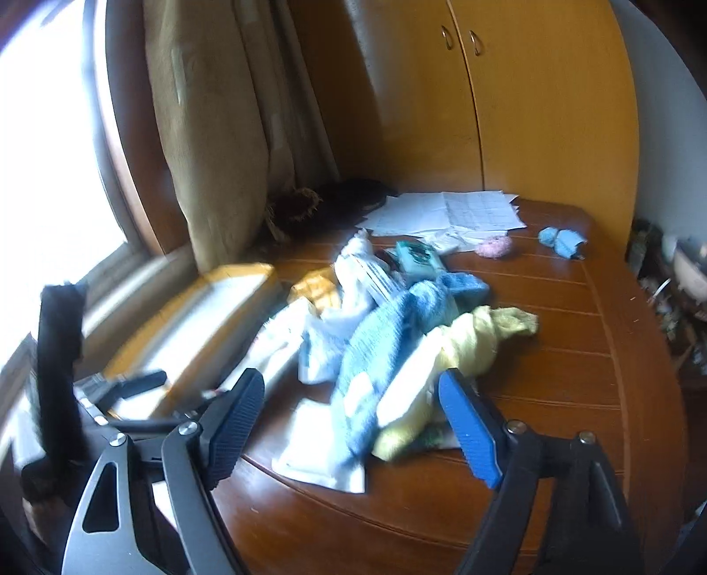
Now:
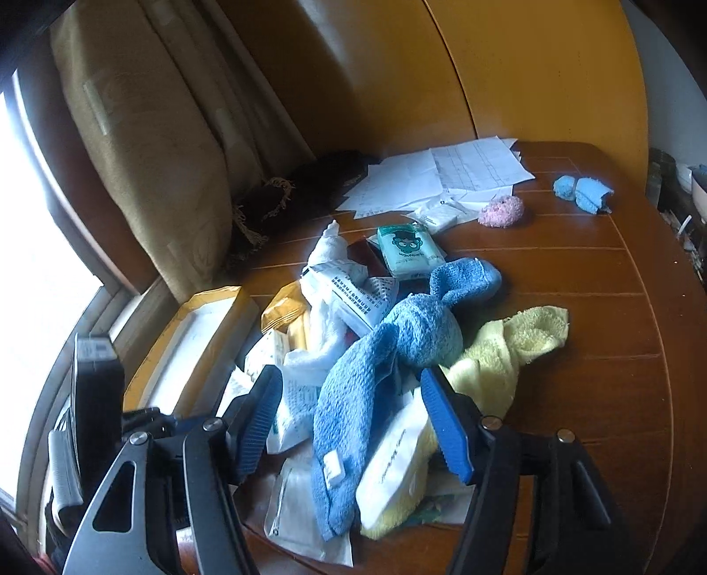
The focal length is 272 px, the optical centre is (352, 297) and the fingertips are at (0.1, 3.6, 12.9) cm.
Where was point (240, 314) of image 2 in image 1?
[267, 288]
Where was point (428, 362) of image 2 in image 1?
[437, 321]
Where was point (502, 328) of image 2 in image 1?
[488, 311]
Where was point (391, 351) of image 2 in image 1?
[412, 309]
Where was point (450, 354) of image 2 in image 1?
[451, 319]
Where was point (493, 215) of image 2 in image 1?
[487, 247]
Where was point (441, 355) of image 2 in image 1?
[445, 319]
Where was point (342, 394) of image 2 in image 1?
[375, 332]
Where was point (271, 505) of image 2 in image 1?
[284, 438]
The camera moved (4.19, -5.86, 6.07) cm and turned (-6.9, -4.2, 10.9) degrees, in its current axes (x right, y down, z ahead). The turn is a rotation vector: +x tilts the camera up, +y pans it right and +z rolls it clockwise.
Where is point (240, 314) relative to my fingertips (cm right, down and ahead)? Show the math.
In image 1: (267, 288)
Lens distortion: too large to triangulate
Depth by eye ≈ 31.1 cm
Right of the camera ≈ -13.6 cm
Down from the camera ≈ 2.1 cm
From the fingertips = (right, down, depth) - fingertips = (-13.6, 2.1, 31.1) - (0.1, 3.6, 12.9) = (-13.7, -1.5, 18.2) cm
If I closed now, would that point be between the fingertips? no
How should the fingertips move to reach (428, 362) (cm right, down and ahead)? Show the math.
In image 1: (437, 321)
Lens distortion: small
With the camera's turn undone = (437, 321) rotated by (6.9, 4.2, -10.9) degrees = (459, 270)
Parallax in y = 270 - 362 = -92 px
Pixels from centre = 270 - 297 = -27 px
Depth = (focal length × move down - pixels from centre × move ahead) / parallax = (272 × (-5.86) - (-27) × 6.07) / (-92) = (-1593.92 - (-163.89)) / (-92) = -1430.03 / (-92) = 15.5 cm
Right of the camera ≈ 4.6 cm
Down from the camera ≈ 3.9 cm
From the fingertips = (right, down, depth) - fingertips = (4.6, 3.9, 15.5) - (0.1, 3.6, 12.9) = (4.5, 0.3, 2.6) cm
If I closed now, would that point be between the fingertips? no
